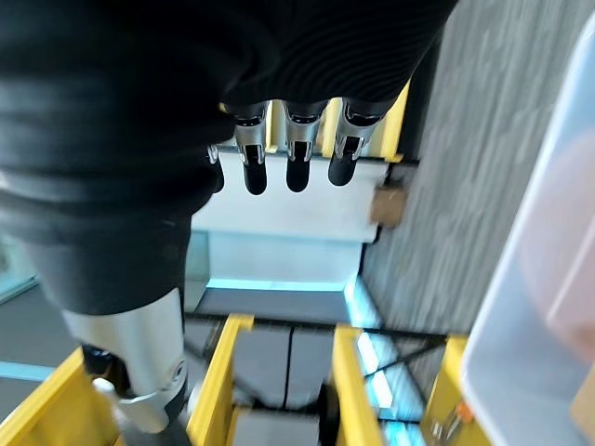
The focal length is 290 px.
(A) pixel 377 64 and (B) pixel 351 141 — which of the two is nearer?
(A) pixel 377 64

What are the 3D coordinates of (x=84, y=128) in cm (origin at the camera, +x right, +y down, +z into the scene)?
(-3.0, -1.7, 4.5)

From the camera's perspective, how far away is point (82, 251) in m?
0.054

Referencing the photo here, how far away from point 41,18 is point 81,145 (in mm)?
16

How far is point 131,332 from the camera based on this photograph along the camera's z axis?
0.066 meters

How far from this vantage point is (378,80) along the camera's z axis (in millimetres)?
82

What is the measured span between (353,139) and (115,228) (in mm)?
120

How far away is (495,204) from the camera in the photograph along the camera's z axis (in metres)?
0.961

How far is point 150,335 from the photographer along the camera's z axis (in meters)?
0.068

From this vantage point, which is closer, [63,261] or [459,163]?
[63,261]

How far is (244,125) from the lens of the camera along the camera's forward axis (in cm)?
14.1

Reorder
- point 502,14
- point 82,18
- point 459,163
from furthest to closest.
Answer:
point 459,163 > point 502,14 > point 82,18

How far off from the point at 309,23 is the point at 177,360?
8.5cm

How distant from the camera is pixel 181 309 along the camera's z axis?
0.246 feet

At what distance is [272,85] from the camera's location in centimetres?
7.8

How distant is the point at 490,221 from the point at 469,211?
0.109 m

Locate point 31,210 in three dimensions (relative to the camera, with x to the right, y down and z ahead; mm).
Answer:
(-42, -5, 50)

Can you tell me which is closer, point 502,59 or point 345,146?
point 345,146

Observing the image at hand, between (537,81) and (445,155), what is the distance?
1.412 feet

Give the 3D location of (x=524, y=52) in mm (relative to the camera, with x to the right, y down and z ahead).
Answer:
(703, -539, 847)

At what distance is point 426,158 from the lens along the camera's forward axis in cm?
138.2

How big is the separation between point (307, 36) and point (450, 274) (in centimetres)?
131.5

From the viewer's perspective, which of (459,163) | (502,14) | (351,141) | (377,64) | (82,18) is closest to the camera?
(82,18)
